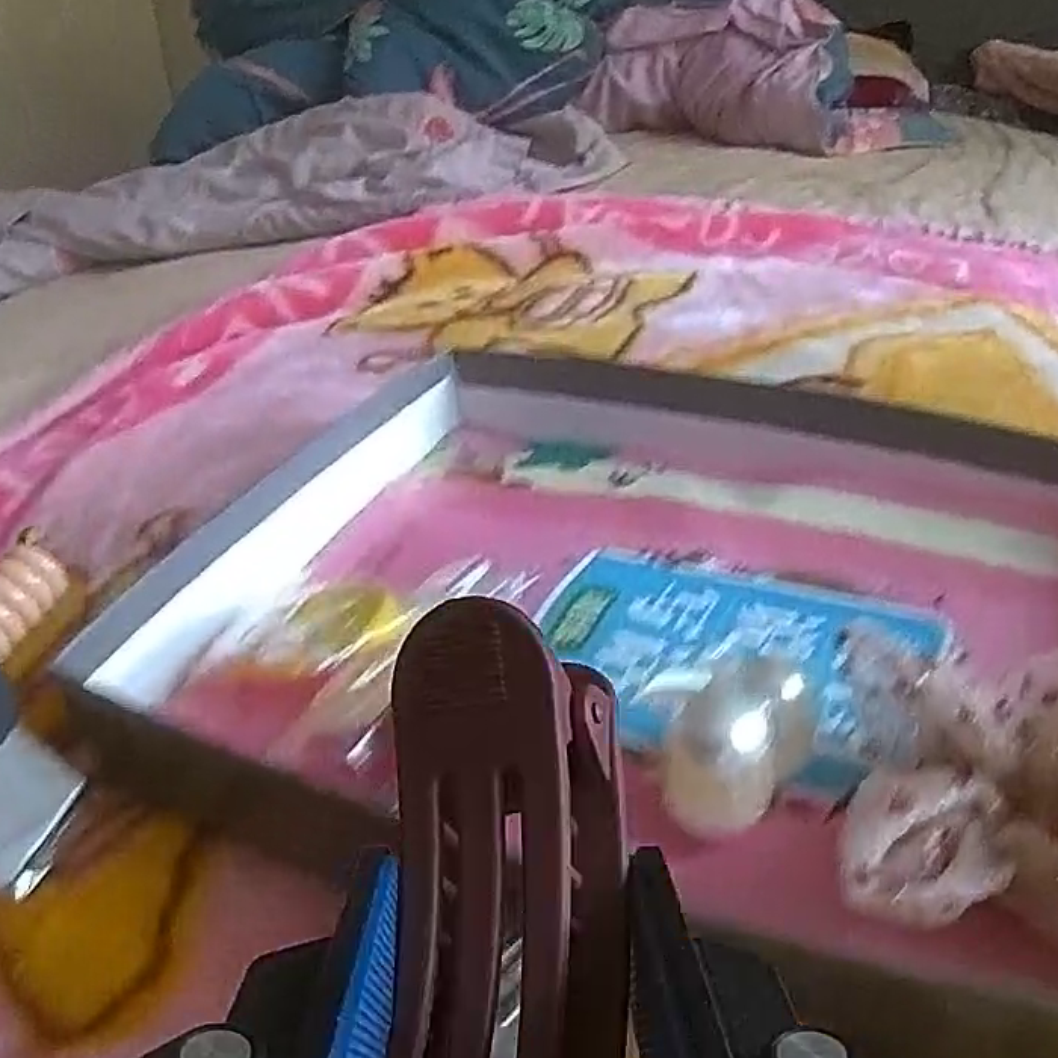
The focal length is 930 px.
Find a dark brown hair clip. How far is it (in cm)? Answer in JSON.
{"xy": [498, 866], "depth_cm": 11.0}
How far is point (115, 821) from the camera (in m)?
0.24
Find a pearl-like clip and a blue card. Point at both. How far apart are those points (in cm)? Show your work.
Pearl-like clip: at (739, 745), depth ≈ 19.8 cm
Blue card: at (747, 624), depth ≈ 27.3 cm
Gap across the image ≈ 3.5 cm
Depth gap = 27.3 - 19.8 = 7.5 cm
Total distance = √(gap across the image² + depth gap²) = √(3.5² + 7.5²) = 8.3 cm
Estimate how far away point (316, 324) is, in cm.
54.8
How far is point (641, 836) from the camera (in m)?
0.22
